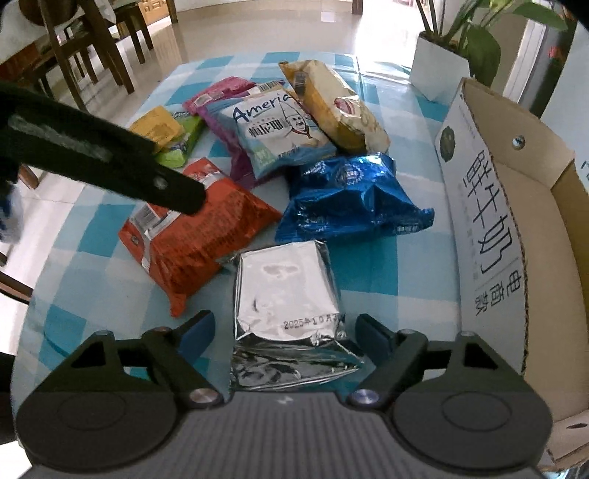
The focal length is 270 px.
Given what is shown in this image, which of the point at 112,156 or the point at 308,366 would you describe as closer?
the point at 112,156

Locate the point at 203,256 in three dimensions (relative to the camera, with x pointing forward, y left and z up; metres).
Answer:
(0.165, 0.051, -0.003)

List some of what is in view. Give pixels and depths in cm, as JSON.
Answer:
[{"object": "silver foil bag", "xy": [287, 299], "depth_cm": 12.9}, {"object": "tan bag", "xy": [335, 103], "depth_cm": 17.8}, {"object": "blue bag", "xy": [350, 195], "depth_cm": 14.9}, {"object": "open cardboard box", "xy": [515, 228], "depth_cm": 10.7}]

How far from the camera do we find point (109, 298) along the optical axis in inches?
7.07

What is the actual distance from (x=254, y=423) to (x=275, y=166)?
0.529ft

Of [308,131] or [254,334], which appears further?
[308,131]

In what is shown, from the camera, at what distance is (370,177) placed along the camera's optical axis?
15.3 centimetres

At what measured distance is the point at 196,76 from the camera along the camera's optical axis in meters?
0.34

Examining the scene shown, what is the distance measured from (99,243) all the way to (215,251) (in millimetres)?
130

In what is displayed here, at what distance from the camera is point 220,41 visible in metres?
1.24

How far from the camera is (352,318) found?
16.1 cm

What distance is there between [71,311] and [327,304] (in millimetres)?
209

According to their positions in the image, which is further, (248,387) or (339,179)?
(339,179)

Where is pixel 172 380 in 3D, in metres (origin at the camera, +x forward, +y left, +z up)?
(0.062, 0.030, -0.034)

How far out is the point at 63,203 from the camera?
0.65m

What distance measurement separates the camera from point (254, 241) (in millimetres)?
189

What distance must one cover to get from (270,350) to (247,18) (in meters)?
2.34

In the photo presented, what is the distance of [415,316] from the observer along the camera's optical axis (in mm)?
159
